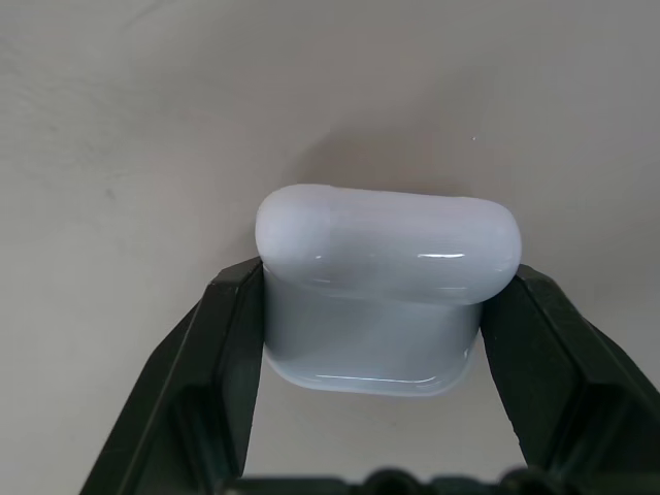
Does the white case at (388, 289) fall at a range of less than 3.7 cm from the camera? nope
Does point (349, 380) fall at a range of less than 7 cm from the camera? nope
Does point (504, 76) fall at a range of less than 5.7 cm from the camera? nope
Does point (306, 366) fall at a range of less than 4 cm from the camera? nope
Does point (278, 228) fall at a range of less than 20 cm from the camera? yep
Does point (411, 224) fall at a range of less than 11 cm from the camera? yep
